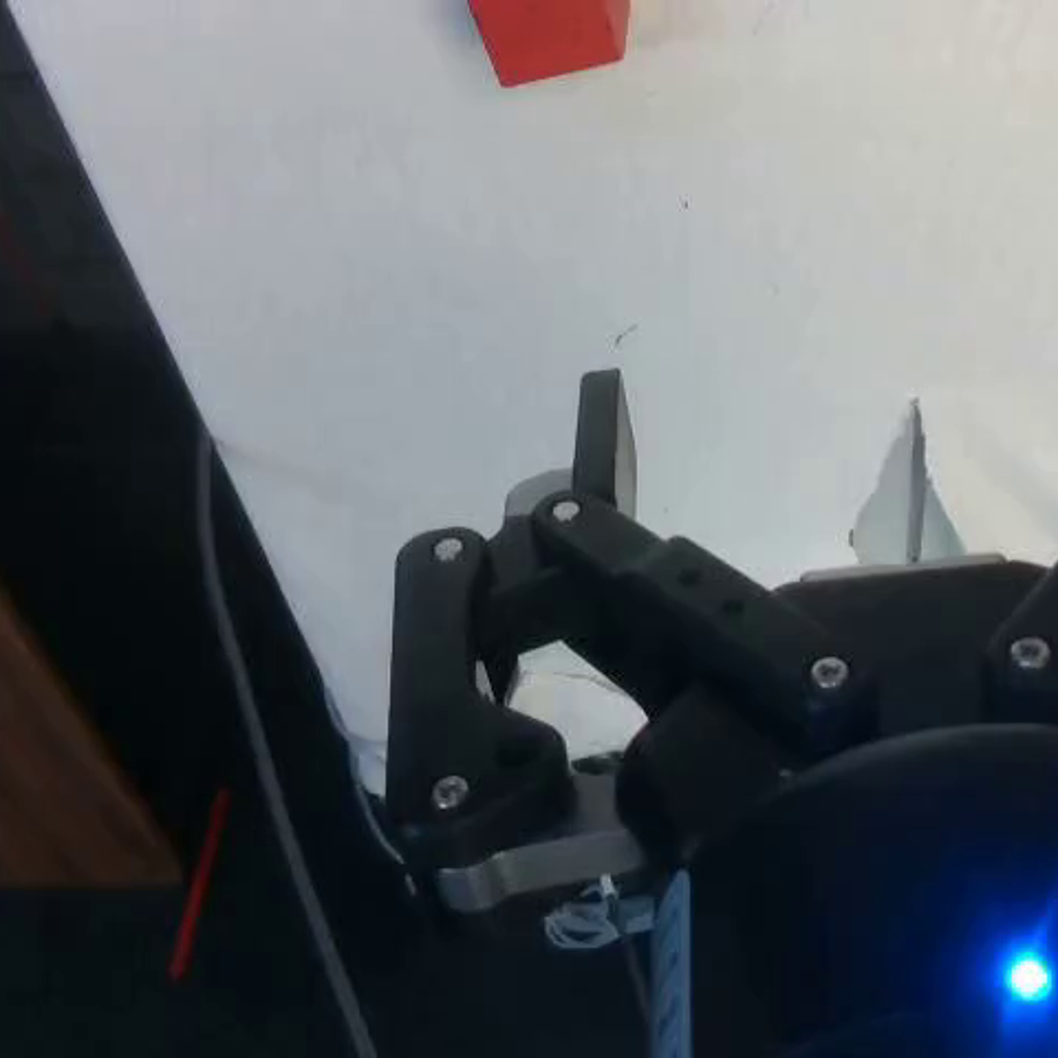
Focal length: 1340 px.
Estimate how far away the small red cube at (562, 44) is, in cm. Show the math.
Physical span ≈ 5.3 cm
Edges: (483, 44), (624, 44)
Span in the image = 624 - 483 = 141 px
Depth = focal length · physical span / span in the image = 1340 · 5.3 / 141 = 50.4 cm
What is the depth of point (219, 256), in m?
0.637
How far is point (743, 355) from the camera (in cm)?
67.6
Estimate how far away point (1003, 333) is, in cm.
66.2
